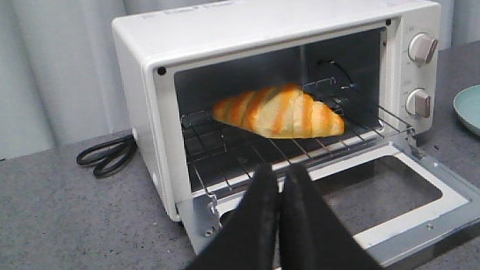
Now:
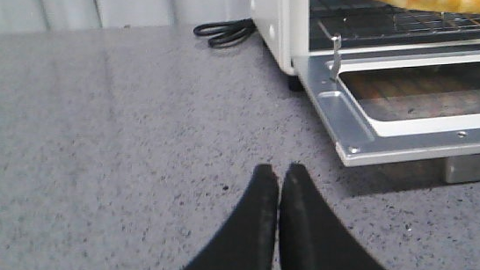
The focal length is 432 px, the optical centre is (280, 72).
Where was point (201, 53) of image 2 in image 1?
[88, 188]
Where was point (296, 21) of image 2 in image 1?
[176, 175]
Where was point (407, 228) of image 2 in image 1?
out of view
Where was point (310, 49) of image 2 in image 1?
[192, 191]
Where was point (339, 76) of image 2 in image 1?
[220, 220]
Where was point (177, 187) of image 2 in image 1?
out of view
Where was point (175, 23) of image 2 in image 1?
[55, 146]
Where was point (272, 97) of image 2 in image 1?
[163, 240]
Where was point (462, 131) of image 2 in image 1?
out of view
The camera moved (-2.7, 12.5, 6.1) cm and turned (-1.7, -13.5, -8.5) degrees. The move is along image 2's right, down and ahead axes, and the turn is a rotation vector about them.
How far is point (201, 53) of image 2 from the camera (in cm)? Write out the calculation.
Match in image 1: (88, 188)
Lens distortion: small
Without the rotation = (88, 188) rotated by (1.7, 13.5, 8.5) degrees = (188, 146)
Disparity in y = 146 - 53 = 93 px
Pixels from centre = 146 - 72 = 74 px
Depth = (focal length * move down - pixels from centre * move ahead) / disparity = (432 * 12.5 - 74 * 6.1) / 93 = (5400 - 451.4) / 93 = 4948.6 / 93 = 53.2 cm
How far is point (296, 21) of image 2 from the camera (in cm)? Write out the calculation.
Match in image 1: (176, 175)
Lens distortion: small
Without the rotation = (176, 175) rotated by (1.7, 13.5, 8.5) degrees = (267, 150)
Disparity in y = 150 - 21 = 129 px
Pixels from centre = 150 - 72 = 78 px
Depth = (focal length * move down - pixels from centre * move ahead) / disparity = (432 * 12.5 - 78 * 6.1) / 129 = (5400 - 475.8) / 129 = 4924.2 / 129 = 38.2 cm
